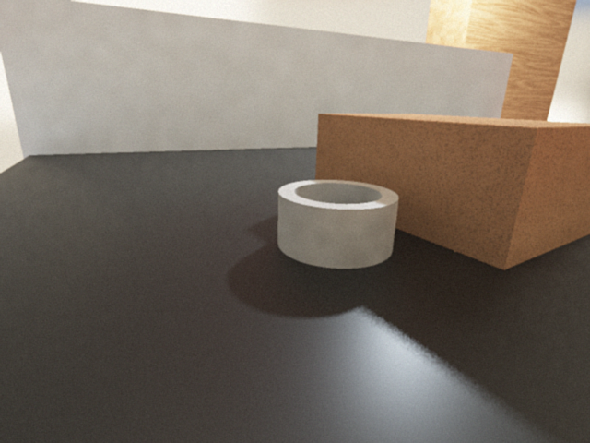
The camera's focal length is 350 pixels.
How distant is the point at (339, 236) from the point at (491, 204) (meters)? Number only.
0.124
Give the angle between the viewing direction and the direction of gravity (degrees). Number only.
71
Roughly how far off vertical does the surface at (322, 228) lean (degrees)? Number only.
0
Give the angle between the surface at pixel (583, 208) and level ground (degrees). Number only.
90
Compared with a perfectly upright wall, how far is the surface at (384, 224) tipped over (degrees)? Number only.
0
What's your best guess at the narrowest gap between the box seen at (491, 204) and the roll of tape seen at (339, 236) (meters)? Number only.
0.030
